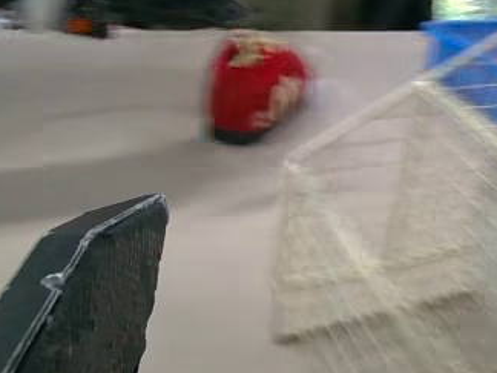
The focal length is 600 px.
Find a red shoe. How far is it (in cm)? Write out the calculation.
Position in the image: (261, 77)
Edge pixels: (246, 144), (268, 37)
Size in the image = √((268 − 246)² + (144 − 37)²) = 109 px
Real size ≈ 9.1 cm
Distance from the camera = focal length × real size ÷ size in the image = 600 × 9.1 ÷ 109 = 50.1 cm
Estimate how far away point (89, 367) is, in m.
0.071
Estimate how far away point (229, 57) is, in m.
0.465
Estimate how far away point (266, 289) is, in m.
0.326
